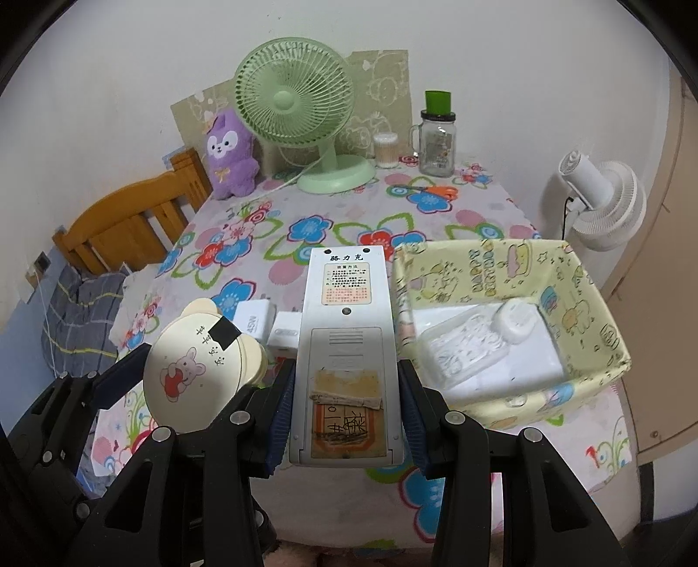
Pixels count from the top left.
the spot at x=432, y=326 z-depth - 27.6 cm.
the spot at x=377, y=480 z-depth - 19.6 cm.
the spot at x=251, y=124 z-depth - 39.7 cm.
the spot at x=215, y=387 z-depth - 11.7 cm.
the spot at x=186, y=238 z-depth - 49.9 cm.
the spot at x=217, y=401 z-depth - 11.4 cm.
